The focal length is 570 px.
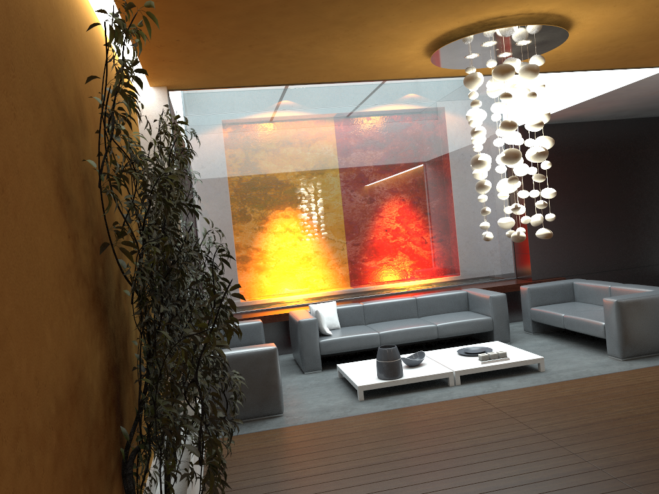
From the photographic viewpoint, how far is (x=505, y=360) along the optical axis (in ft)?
19.6

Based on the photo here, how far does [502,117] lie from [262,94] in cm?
387

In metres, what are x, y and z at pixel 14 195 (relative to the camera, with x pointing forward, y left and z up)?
(1.53, 0.84, 0.14)

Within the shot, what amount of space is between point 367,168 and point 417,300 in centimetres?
226

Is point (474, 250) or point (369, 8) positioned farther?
point (474, 250)

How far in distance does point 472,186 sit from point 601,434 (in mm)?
5500

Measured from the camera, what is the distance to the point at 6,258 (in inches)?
56.0

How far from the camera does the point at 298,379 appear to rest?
663 centimetres

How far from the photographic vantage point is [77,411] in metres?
1.92

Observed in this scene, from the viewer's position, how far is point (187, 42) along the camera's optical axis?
370cm

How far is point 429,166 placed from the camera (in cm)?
899

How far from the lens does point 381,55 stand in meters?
4.42

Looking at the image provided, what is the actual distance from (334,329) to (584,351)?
3.01 metres

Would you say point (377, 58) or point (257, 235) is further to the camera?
point (257, 235)

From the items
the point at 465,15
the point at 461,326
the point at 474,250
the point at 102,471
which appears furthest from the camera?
the point at 474,250

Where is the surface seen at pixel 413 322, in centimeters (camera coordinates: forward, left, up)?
(742, -109, -98)

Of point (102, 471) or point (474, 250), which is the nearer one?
point (102, 471)

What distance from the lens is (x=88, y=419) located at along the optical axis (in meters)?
2.05

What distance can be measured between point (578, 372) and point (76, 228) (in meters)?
5.22

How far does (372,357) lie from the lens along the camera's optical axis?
7362mm

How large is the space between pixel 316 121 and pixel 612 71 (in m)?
4.02

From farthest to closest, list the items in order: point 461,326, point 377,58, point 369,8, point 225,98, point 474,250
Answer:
point 474,250
point 225,98
point 461,326
point 377,58
point 369,8

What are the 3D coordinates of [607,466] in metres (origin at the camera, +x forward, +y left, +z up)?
(3.66, -1.78, -1.41)
